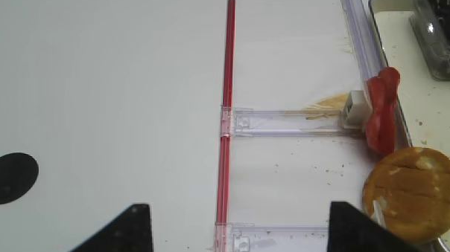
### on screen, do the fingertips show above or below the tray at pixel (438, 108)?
Below.

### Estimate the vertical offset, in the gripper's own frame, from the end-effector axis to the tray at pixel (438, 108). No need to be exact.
3 cm down.

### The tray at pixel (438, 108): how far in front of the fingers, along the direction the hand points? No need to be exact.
~26 cm.

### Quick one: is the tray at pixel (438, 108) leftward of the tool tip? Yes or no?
No.

